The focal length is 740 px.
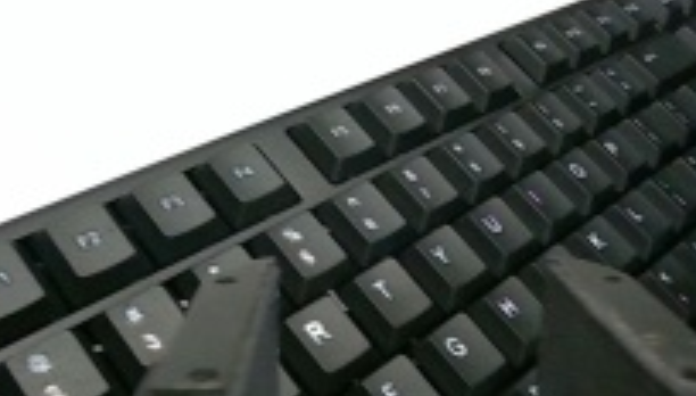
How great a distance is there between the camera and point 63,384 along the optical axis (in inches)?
4.90

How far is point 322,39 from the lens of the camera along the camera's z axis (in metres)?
0.24

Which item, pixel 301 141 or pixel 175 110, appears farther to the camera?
pixel 175 110

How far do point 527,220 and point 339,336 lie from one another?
65 millimetres

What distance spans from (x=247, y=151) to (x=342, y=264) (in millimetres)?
35

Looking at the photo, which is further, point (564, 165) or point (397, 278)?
point (564, 165)

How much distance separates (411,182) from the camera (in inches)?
7.06

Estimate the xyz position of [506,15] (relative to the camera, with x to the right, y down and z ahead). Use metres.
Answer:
(0.060, -0.068, 0.285)

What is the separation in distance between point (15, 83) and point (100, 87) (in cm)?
2.1

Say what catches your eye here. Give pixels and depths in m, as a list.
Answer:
- letter keys (380,302): 0.155 m

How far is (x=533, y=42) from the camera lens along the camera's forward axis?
0.766 ft

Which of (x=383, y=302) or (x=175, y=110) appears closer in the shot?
(x=383, y=302)

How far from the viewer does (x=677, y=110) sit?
0.24 m

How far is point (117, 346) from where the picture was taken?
0.13 m

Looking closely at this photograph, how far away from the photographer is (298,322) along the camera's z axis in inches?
5.76

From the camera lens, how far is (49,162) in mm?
181

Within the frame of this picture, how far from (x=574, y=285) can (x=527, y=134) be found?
11.9cm

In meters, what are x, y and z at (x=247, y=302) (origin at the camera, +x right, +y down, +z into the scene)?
(-0.012, 0.013, 0.090)
